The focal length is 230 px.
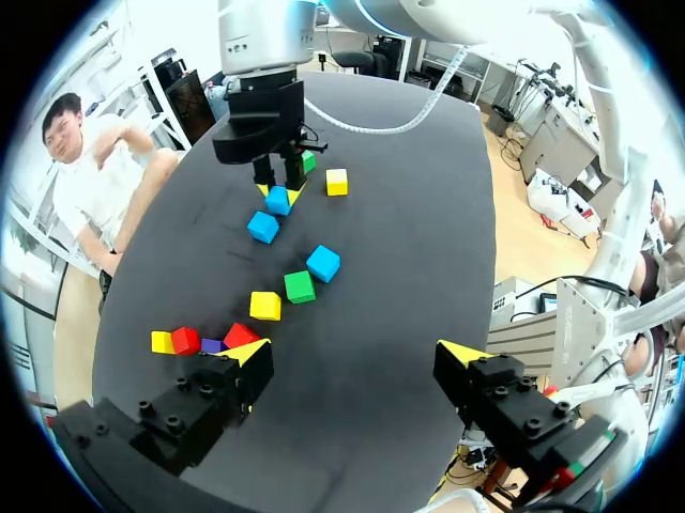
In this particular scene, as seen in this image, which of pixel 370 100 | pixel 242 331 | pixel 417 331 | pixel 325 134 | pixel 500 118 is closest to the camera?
pixel 242 331

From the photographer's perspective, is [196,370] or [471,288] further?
[471,288]

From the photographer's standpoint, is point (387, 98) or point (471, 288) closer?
point (471, 288)

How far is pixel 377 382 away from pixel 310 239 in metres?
0.21

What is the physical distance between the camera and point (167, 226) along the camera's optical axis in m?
0.31

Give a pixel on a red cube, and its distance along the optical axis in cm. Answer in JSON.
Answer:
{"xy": [239, 336], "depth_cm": 22.8}

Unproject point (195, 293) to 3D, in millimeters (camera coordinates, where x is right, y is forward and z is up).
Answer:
(-233, 273, -48)

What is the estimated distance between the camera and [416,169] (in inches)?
14.68

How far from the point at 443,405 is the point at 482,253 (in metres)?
0.23

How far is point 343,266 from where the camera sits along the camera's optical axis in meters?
0.30

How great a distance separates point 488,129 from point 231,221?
2462 mm

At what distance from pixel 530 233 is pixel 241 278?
1.73 metres

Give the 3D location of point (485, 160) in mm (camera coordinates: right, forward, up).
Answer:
(293, 400, 223)

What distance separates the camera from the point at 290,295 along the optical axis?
0.25 metres

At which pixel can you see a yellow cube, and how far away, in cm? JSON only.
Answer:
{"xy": [264, 306], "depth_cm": 24.4}

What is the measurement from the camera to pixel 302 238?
31.1cm

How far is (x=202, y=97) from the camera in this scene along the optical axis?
121.3 centimetres

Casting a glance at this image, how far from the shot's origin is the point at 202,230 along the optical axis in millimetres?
312

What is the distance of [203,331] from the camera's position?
253 millimetres
